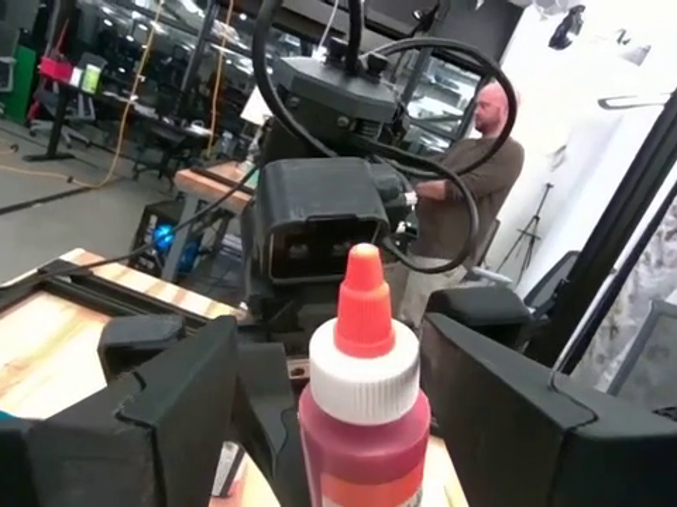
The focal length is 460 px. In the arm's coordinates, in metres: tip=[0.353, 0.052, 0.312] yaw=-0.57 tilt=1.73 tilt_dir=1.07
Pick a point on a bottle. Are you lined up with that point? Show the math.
Bottle: at (363, 409)
Where the gripper would land, going straight down: (333, 337)
Error right in the picture: about 0.010 m
Error up in the picture: about -0.012 m
Picture right, in the arm's axes = (cos(yaw), sin(yaw)) = (cos(-0.57), sin(-0.57)) = (0.842, -0.540)
Picture up, in the arm's axes = (-sin(yaw), cos(yaw)) = (0.540, 0.842)
Move = error right * picture right + error up * picture up = 0.010 * (0.842, -0.540) + (-0.012) * (0.540, 0.842) = (0.002, -0.016) m
Goal = tip + move = (0.353, 0.052) + (0.002, -0.016) = (0.355, 0.036) m
Distance to move = sqrt(0.002^2 + (-0.016)^2) = 0.016 m
Lined up (within 0.02 m)? 0.016 < 0.02, so yes
